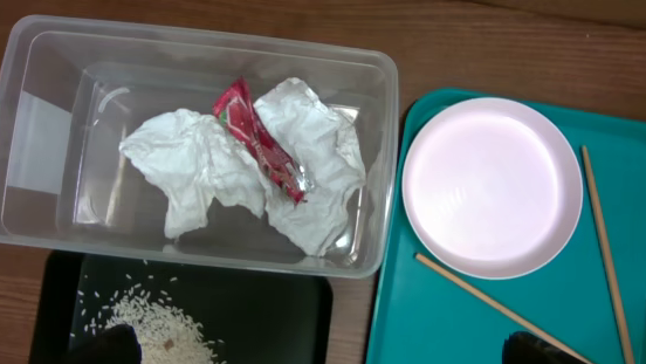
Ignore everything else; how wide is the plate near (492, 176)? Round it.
Around 0.19 m

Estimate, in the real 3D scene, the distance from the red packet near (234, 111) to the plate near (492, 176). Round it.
Around 0.28 m

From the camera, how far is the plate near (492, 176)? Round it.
Around 0.41 m

